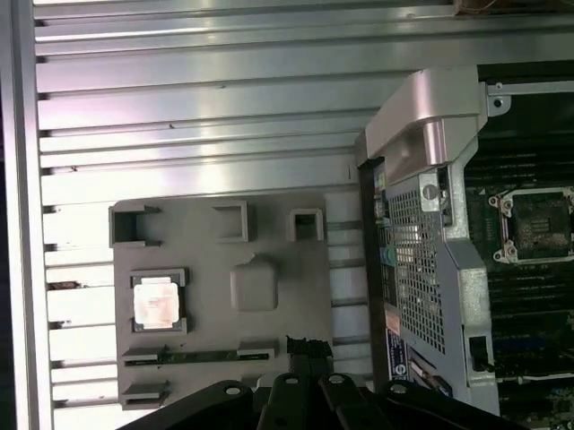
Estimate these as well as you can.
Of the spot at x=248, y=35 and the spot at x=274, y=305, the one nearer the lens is the spot at x=274, y=305.
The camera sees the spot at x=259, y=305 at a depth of 22.3 centimetres.
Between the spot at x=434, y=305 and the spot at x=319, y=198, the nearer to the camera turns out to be the spot at x=434, y=305.
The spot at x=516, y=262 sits 35.6 centimetres from the camera.
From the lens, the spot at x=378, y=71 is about 37.9 centimetres away.
